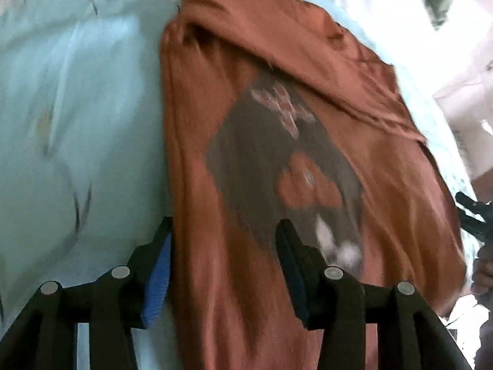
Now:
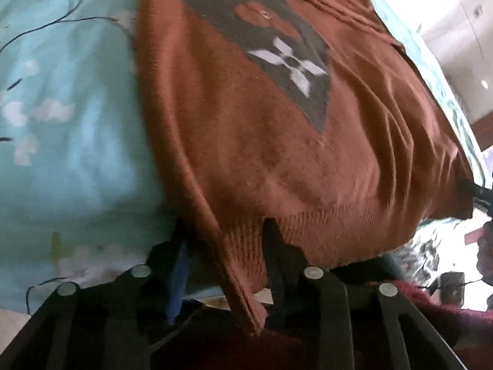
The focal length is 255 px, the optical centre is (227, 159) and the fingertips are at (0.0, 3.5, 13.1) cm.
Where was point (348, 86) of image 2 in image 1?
[377, 247]
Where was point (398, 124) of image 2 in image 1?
[414, 269]
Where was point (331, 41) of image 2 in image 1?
[364, 174]
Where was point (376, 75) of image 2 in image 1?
[401, 205]
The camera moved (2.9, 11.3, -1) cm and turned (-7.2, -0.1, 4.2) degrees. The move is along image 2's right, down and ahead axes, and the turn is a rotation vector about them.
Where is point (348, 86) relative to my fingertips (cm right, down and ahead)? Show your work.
Same point in image 1: (377, 247)
Lens distortion: too large to triangulate
Depth: about 20.9 cm
Right of the camera: about 11.2 cm
Down from the camera: about -6.7 cm
From the fingertips = (right, down, depth) - fingertips = (11.2, -6.7, 20.9) - (0.0, 3.5, 13.1) = (11.2, -10.2, 7.8) cm
Between the fingers? no
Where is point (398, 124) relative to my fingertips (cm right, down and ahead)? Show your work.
Same point in image 1: (414, 269)
Lens distortion: too large to triangulate
Depth: about 22.0 cm
Right of the camera: about 17.8 cm
Down from the camera: about -3.6 cm
From the fingertips = (right, down, depth) - fingertips = (17.8, -3.6, 22.0) - (0.0, 3.5, 13.1) = (17.8, -7.1, 8.9) cm
Between the fingers? no
